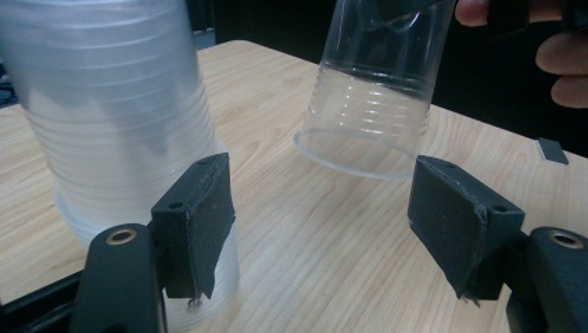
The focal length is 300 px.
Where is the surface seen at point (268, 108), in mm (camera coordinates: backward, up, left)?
(-366, 70, 31)

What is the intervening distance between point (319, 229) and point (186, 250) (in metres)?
0.169

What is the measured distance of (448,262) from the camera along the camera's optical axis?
0.082 m

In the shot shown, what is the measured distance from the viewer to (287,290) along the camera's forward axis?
0.191 m

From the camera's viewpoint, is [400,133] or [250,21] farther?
[250,21]

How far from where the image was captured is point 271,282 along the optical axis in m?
0.195

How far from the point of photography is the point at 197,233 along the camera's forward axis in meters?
0.072

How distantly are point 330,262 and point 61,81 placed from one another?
0.180 metres

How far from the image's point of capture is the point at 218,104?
367 mm

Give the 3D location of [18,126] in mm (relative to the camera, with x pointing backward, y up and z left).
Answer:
(-309, 41, 284)

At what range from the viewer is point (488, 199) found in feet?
0.243

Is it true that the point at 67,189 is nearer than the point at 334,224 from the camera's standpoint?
Yes

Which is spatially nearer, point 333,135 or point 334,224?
point 333,135

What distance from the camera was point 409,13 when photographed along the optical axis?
11.1cm

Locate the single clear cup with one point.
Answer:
(372,104)

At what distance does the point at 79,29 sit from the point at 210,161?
4.8cm

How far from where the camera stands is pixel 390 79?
129 mm

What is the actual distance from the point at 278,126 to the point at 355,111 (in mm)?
209
